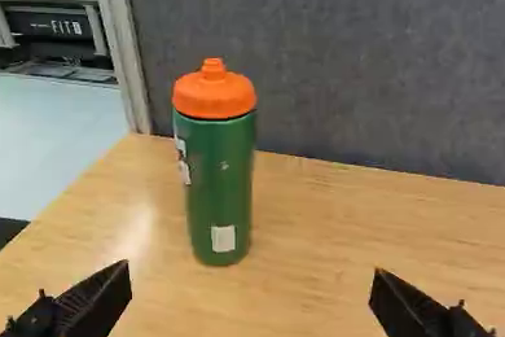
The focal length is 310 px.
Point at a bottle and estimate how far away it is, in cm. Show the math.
Pixel: (220, 184)
Opposite edges: (179, 162), (253, 162)
Span in the image = 253 - 179 = 74 px
Actual span ≈ 6.6 cm
Distance from the camera = focal length × actual span / span in the image = 310 × 6.6 / 74 = 27.6 cm
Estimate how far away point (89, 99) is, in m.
2.384
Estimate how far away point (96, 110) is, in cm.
223.5
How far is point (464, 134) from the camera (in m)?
0.485
